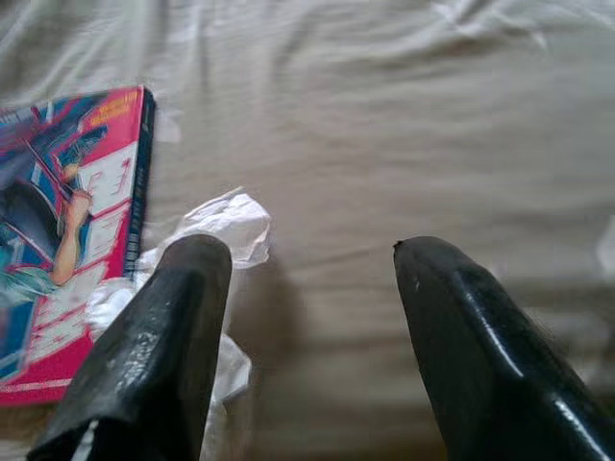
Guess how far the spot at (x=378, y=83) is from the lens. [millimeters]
296

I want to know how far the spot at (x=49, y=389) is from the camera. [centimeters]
20.9

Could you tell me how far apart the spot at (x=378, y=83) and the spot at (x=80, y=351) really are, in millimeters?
268

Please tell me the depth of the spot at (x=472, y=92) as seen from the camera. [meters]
0.287

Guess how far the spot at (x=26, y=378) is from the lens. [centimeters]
21.3

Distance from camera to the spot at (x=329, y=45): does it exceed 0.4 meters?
no

